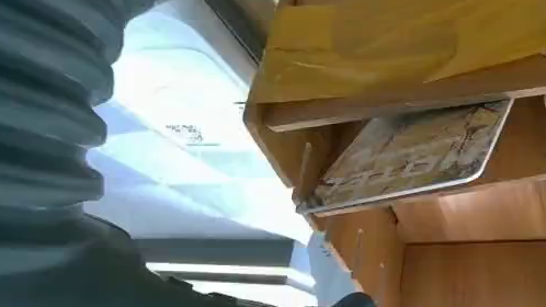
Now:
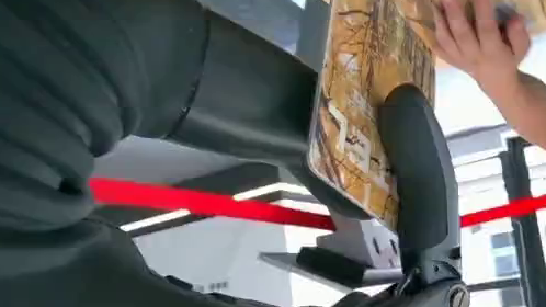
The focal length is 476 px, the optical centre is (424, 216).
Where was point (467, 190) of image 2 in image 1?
out of view
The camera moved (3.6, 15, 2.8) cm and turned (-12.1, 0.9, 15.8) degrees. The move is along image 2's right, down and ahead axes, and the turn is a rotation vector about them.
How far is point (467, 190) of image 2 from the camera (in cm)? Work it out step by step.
In image 1: out of view, so can't triangulate
Estimated depth ≈ 411.2 cm
